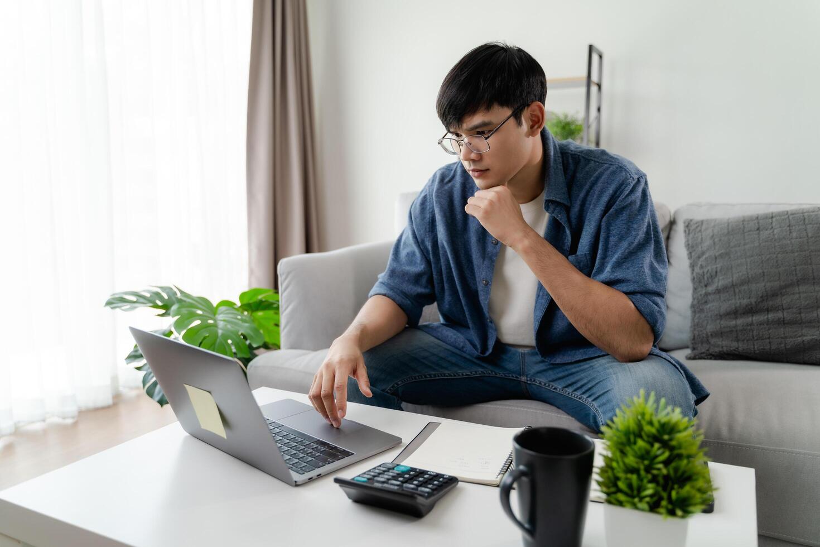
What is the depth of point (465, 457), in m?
0.84
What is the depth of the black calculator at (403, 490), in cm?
69.9
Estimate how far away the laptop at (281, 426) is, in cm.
84.5
